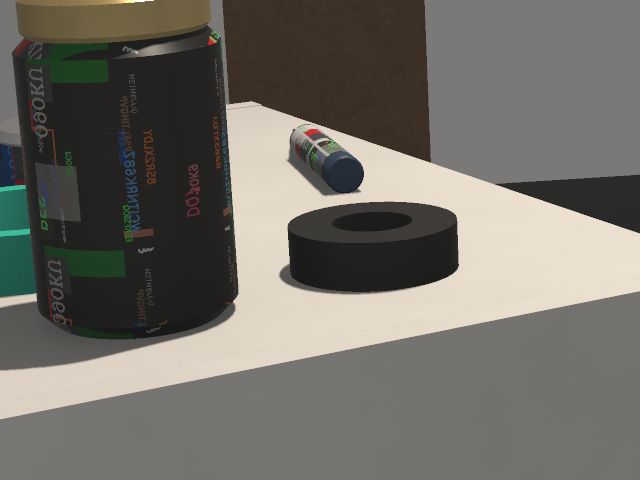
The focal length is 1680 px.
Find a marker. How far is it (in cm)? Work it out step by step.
Location: (327, 158)
Edge pixels: (313, 171), (338, 144)
Span in the image = √((338 - 313)² + (171 - 144)²) = 37 px
Actual span ≈ 1.8 cm
Depth = focal length · actual span / span in the image = 1680 · 1.8 / 37 = 81.7 cm
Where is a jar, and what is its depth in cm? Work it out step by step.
Location: (125, 165)
Edge pixels: (24, 173), (228, 158)
Span in the image = √((228 - 24)² + (173 - 158)²) = 205 px
Actual span ≈ 7.2 cm
Depth = focal length · actual span / span in the image = 1680 · 7.2 / 205 = 59.0 cm
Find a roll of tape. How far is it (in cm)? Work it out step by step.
Location: (374, 254)
Edge pixels: (289, 249), (457, 243)
Span in the image = √((457 - 289)² + (249 - 243)²) = 168 px
Actual span ≈ 6.5 cm
Depth = focal length · actual span / span in the image = 1680 · 6.5 / 168 = 65.0 cm
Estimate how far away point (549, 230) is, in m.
0.707
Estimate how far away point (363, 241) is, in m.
0.631
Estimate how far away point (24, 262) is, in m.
0.652
